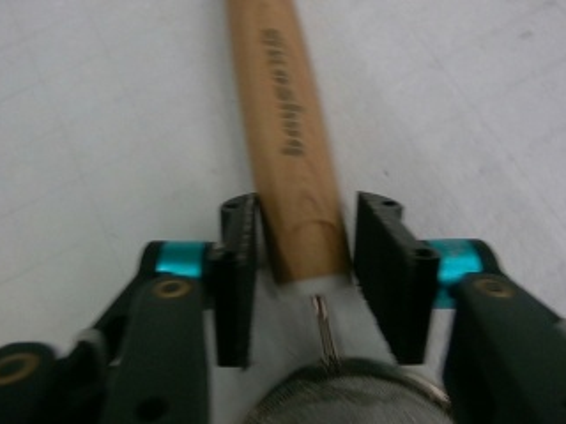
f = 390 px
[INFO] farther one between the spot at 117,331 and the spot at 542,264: the spot at 542,264
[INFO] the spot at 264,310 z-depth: 11 cm
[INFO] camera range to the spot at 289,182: 9 cm
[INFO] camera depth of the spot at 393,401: 10 cm
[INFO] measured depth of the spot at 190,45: 13 cm
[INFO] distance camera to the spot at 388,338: 8 cm
